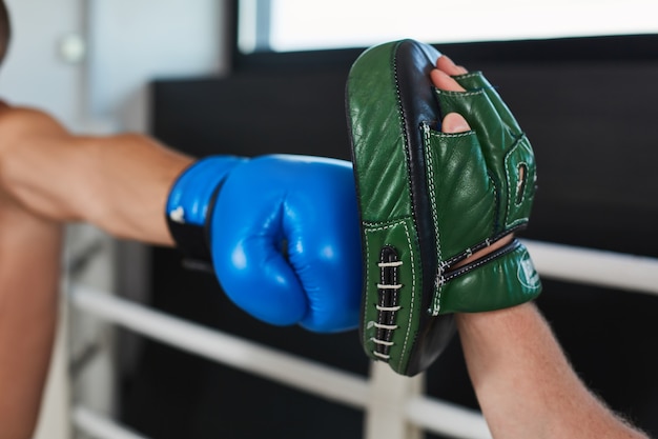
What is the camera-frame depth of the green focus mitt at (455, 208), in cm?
54.9
